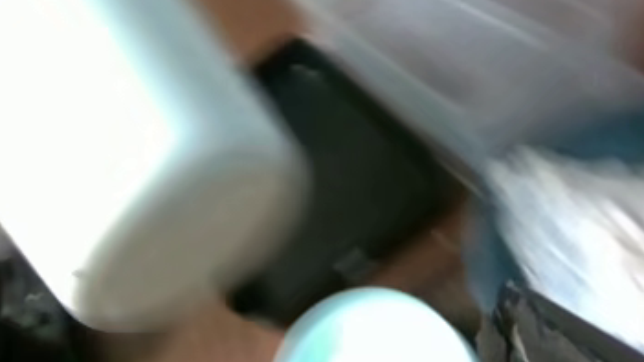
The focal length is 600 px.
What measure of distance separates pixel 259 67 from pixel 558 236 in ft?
1.120

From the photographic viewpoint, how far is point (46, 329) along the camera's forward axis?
0.511 metres

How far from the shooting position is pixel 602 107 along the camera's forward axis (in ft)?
1.302

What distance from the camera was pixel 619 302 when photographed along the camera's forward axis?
35.5 cm

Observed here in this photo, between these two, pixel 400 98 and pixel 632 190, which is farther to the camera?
pixel 400 98

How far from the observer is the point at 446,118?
1.310 feet

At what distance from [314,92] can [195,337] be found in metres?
0.257

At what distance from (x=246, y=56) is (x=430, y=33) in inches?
8.76

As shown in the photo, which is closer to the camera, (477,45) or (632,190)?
(632,190)

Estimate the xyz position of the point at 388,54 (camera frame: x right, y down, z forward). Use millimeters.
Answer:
(61, -122, 580)

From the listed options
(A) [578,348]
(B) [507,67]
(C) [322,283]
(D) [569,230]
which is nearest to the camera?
(A) [578,348]

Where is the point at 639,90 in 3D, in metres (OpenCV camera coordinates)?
(0.214, -0.063, 0.444)

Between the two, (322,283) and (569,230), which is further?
(322,283)

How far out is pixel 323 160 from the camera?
1.747ft

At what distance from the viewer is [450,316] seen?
40.8 cm

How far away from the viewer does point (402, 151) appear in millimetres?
494

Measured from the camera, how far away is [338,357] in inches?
15.97

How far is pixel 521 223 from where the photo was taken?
0.391 metres

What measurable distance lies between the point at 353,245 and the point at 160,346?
0.180 m

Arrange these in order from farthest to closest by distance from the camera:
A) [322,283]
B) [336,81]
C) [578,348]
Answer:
1. [336,81]
2. [322,283]
3. [578,348]

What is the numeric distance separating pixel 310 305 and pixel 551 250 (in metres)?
0.163

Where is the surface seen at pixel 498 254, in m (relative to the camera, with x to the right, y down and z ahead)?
(0.103, 0.043, 0.385)

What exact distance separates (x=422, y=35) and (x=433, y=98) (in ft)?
0.675
